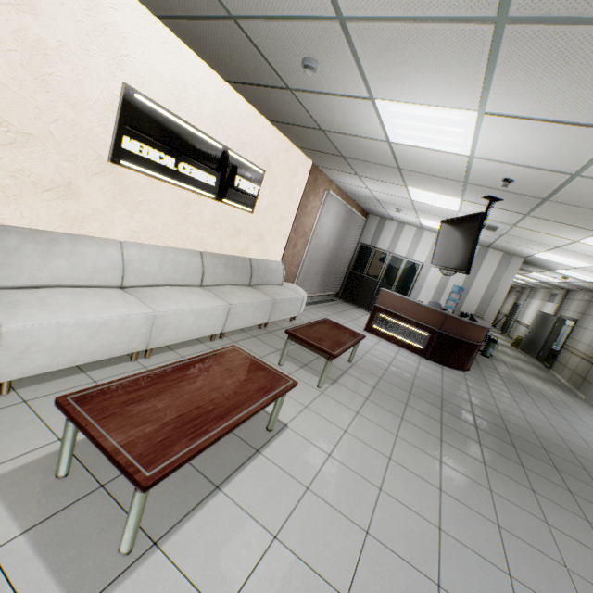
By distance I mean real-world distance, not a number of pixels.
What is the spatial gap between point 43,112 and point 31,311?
1643 millimetres

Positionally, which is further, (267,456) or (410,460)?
(410,460)

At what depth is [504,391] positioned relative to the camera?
6715 mm

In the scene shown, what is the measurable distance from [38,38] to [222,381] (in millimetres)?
2986

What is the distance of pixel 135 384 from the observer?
6.54ft

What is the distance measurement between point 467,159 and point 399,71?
170 centimetres

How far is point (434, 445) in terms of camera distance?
3.54m

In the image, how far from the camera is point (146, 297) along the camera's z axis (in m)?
3.27

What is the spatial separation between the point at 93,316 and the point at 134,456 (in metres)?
1.55

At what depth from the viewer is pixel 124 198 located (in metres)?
3.27

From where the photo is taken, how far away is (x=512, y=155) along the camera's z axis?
308 cm

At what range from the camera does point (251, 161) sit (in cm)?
473

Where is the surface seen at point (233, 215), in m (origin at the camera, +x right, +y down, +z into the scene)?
(-1.04, -1.32, 4.84)

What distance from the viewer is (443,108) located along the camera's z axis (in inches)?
106

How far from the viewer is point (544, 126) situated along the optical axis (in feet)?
8.02

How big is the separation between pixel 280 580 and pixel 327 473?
0.96 meters

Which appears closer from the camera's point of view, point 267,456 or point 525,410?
point 267,456

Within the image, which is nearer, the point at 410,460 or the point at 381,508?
the point at 381,508

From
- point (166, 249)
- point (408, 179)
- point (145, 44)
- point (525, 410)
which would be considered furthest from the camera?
point (525, 410)

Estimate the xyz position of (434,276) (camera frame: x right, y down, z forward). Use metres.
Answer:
(4.65, -0.67, 10.02)

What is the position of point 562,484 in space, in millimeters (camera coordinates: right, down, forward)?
(3301, 2325, 3674)

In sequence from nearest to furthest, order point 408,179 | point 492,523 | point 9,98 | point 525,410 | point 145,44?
point 9,98, point 492,523, point 145,44, point 408,179, point 525,410

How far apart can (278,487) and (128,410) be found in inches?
49.2
